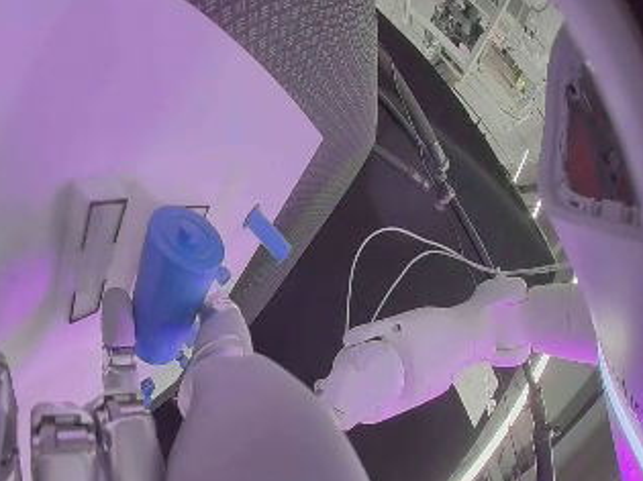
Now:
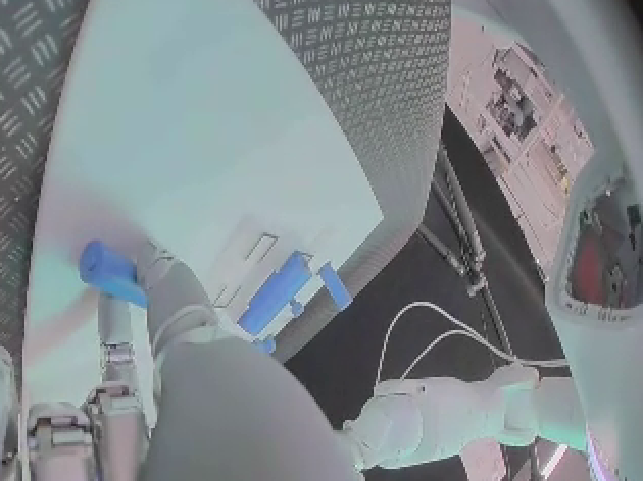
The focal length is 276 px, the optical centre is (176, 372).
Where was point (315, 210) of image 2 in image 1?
[204, 143]
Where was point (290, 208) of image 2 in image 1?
[152, 151]
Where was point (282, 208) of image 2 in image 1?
[135, 155]
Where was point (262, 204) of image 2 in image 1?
[90, 162]
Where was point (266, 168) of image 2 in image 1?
[62, 107]
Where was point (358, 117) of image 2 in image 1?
out of view
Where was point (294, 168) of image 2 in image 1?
[126, 88]
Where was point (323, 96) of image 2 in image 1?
out of view
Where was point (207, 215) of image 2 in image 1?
out of view
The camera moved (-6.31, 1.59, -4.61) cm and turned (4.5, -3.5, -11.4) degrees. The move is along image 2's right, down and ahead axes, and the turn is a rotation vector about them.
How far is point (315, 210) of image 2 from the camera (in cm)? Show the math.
Same point in image 1: (204, 143)
Lens distortion: too large to triangulate
Depth by eye ≈ 17.6 cm
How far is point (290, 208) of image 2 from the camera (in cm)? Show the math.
Same point in image 1: (152, 151)
Lens distortion: too large to triangulate
Depth by eye ≈ 15.8 cm
